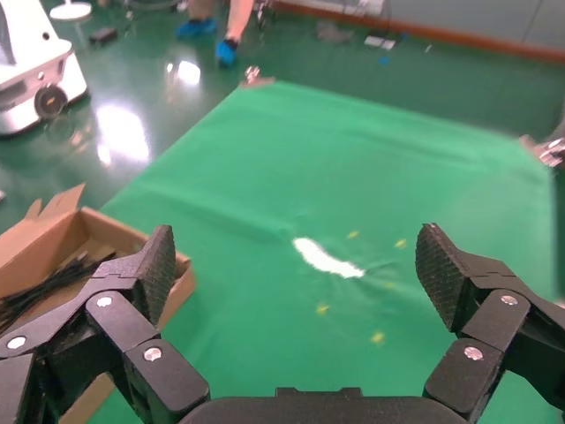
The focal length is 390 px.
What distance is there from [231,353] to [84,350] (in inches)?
12.54

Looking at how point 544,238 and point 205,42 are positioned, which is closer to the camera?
point 544,238

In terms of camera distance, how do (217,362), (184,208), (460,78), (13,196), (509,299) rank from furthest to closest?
(460,78)
(13,196)
(184,208)
(217,362)
(509,299)

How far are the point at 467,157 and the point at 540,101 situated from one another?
82.10 inches

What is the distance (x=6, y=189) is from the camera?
166.8cm

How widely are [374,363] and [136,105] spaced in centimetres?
215.3

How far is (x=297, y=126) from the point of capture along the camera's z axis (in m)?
0.69

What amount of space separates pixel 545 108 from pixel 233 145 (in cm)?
226.4

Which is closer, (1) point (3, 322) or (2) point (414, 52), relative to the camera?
(1) point (3, 322)

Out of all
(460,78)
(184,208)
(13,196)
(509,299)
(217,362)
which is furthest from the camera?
(460,78)

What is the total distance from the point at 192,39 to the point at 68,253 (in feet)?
8.87

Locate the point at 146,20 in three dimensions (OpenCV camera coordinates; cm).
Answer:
(-109.3, -152.9, 304.4)

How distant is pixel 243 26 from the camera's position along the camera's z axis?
246.8cm

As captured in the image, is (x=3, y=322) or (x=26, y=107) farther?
(x=26, y=107)

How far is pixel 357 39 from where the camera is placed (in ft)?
9.21

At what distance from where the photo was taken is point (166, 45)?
8.956 feet

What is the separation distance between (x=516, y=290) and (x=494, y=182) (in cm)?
55.2

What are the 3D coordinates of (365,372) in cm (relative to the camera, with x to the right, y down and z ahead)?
(8.4, 16.3, 38.9)

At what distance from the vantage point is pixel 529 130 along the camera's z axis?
2.04 m

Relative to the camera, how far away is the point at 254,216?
0.53m

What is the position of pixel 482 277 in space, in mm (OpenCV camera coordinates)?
(61, 20, 119)

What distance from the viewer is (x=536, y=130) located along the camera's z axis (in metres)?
2.04

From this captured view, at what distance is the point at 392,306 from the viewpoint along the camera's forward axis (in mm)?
441
